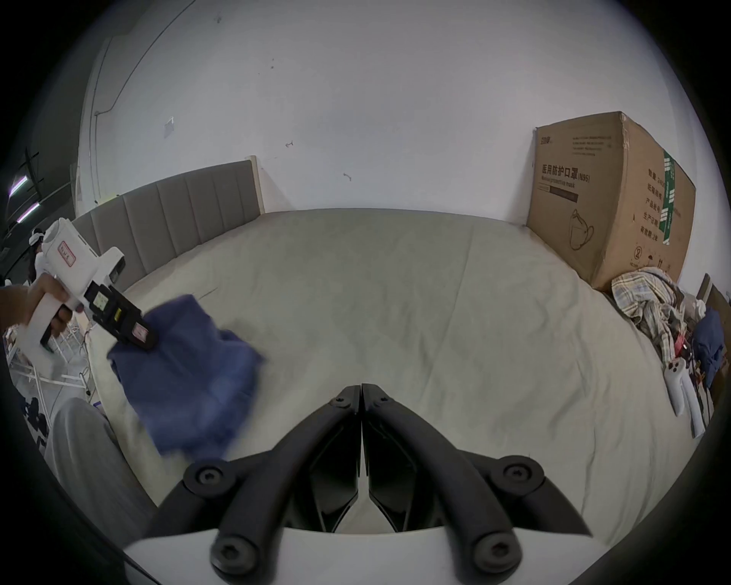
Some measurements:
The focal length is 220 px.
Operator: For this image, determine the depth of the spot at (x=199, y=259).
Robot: 60.9 centimetres.
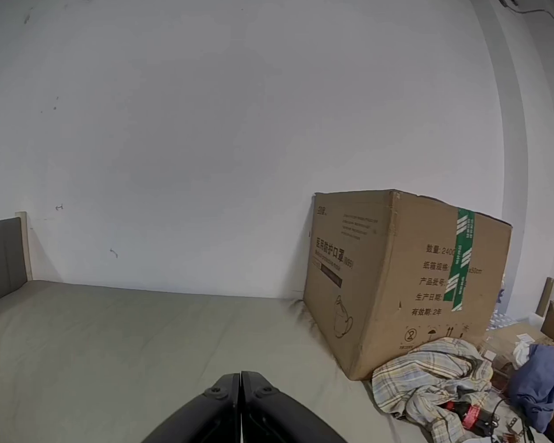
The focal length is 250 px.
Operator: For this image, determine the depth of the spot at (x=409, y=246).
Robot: 54.5 centimetres.
